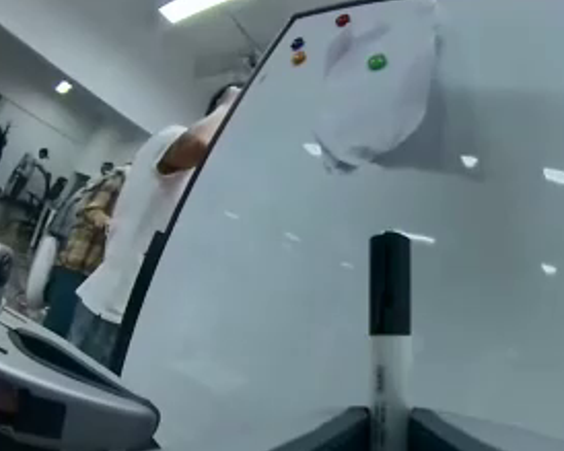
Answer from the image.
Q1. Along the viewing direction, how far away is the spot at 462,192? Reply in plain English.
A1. The camera depth at the spot at 462,192 is 28.2 centimetres.

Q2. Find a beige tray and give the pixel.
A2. The camera can't see the beige tray from here.

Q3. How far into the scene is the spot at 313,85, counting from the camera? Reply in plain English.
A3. The spot at 313,85 appears at a camera distance of 51.4 centimetres.

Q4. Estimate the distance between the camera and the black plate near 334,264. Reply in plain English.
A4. I can't spot any black plate.

